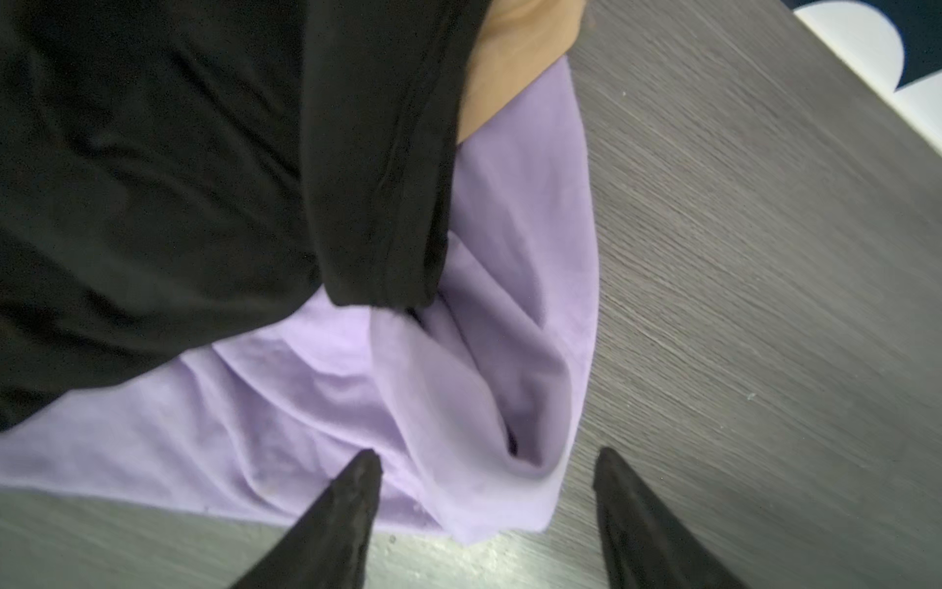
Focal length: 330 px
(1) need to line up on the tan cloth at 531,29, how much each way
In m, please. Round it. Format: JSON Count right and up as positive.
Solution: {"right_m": 0.02, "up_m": 0.11}
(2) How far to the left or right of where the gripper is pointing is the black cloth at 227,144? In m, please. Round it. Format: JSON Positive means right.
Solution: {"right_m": -0.09}
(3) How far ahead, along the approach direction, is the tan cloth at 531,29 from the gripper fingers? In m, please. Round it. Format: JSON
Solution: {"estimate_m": 0.10}
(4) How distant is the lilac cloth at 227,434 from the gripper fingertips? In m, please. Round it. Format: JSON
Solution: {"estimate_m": 0.14}
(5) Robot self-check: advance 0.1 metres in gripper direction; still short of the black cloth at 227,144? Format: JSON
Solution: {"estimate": false}
